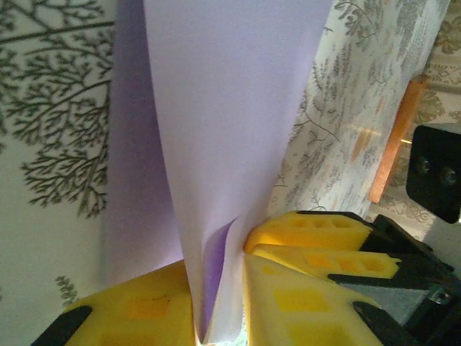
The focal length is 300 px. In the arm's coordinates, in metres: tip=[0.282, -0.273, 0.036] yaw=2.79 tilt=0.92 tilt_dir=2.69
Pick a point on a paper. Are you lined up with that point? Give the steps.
Paper: at (233, 40)
Spot straight below the gripper: (175, 242)
Offset right in the picture ≈ 0.030 m
Offset up in the picture ≈ 0.062 m
Picture right, in the arm's axes = (cos(yaw), sin(yaw)) = (cos(2.79), sin(2.79)) = (-0.939, 0.344)
Picture up, in the arm's axes = (-sin(yaw), cos(yaw)) = (-0.344, -0.939)
Move = offset right × picture right + offset up × picture up = 0.030 × (-0.939, 0.344) + 0.062 × (-0.344, -0.939) = (-0.049, -0.048) m
Target = tip + move = (0.282, -0.273) + (-0.049, -0.048) = (0.233, -0.321) m
Length of the move = √((-0.049)² + (-0.048)²) = 0.069 m
Lined up (within 0.02 m)? 0.069 ≥ 0.02, so no
